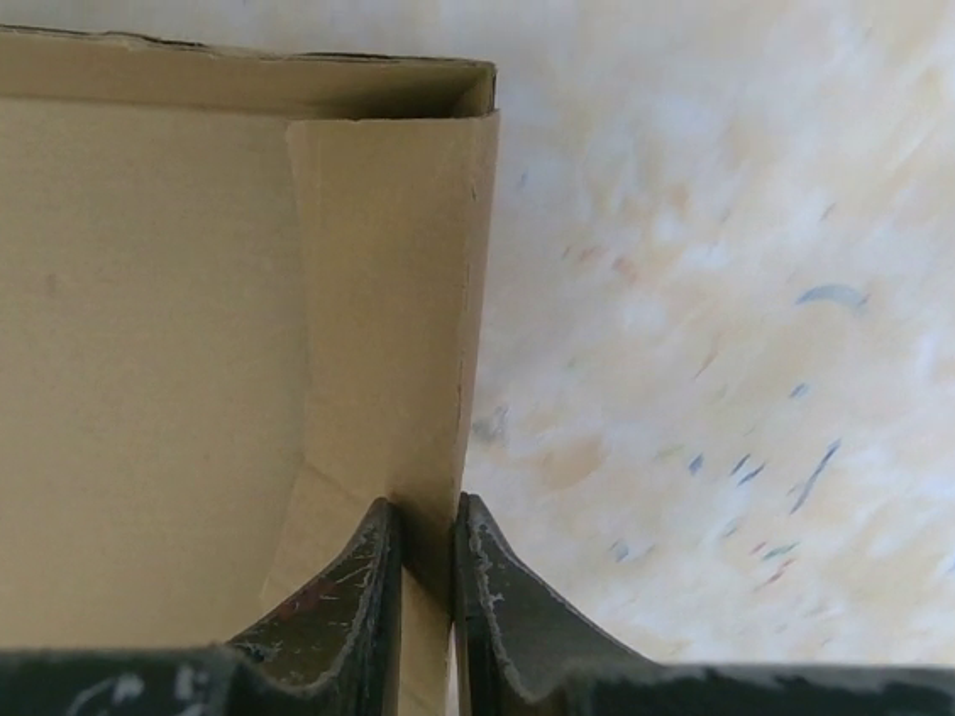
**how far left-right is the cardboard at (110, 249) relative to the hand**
Left 7.8 cm.

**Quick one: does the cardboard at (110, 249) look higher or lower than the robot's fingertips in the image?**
Higher.

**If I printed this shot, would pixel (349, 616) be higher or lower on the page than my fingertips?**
Lower.

